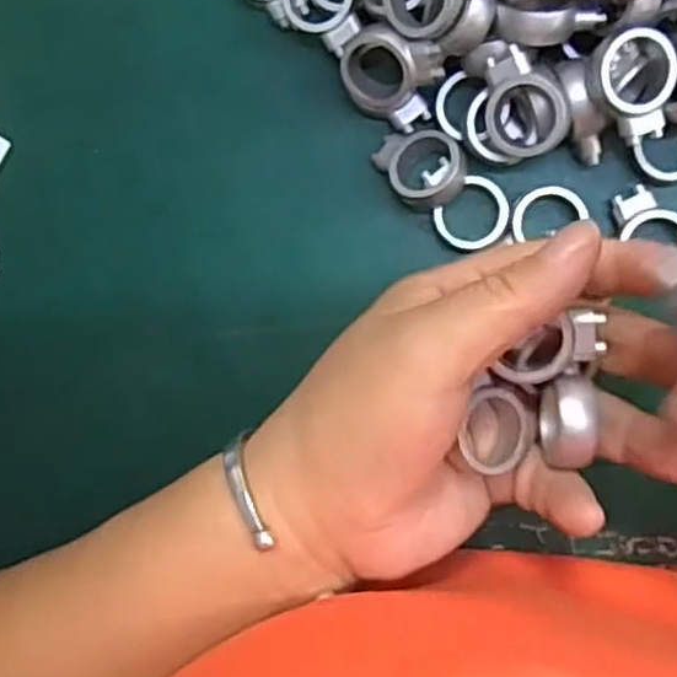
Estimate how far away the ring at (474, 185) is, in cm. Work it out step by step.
Edge pixels: (502, 189), (446, 245)
Physical span ≈ 2.8 cm
Span in pixels = sqrt((502 - 446)^2 + (245 - 189)^2) = 79 px
Focal length ≈ 830 px
Distance from the camera = focal length * physical span / span in pixels = 830 * 2.8 / 79 = 29.4 cm
